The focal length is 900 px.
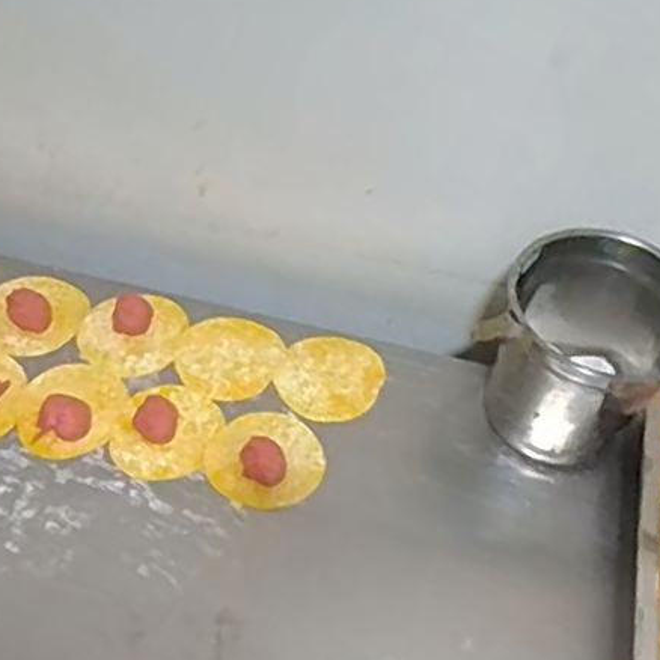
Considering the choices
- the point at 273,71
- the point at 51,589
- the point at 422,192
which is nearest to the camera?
the point at 51,589

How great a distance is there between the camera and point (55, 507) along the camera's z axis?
0.626 m

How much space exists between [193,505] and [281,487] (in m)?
0.065

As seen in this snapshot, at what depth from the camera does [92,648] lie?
0.561 meters

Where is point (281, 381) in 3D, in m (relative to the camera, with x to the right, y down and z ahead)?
(-0.040, 0.043, 0.714)

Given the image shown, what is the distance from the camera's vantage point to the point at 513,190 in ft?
2.346

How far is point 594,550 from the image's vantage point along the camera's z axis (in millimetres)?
652

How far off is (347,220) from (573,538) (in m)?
0.299

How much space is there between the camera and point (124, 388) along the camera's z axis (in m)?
0.694

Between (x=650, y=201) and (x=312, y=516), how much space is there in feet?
1.124

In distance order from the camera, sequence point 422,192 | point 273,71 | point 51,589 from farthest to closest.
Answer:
1. point 422,192
2. point 273,71
3. point 51,589

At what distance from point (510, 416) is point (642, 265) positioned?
14.3 centimetres

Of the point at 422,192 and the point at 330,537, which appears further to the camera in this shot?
the point at 422,192

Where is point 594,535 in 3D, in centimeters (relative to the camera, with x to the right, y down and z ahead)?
(19.3, 15.2, 66.0)

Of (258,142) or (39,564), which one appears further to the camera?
(258,142)

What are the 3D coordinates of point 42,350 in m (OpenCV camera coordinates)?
(-0.231, 0.017, 0.708)

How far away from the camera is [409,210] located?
0.729 metres

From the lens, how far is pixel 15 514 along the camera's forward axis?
0.618 meters

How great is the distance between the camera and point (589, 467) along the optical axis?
0.699m

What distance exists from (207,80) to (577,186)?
0.287m

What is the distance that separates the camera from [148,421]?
26.63 inches

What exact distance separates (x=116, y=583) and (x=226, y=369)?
7.75 inches
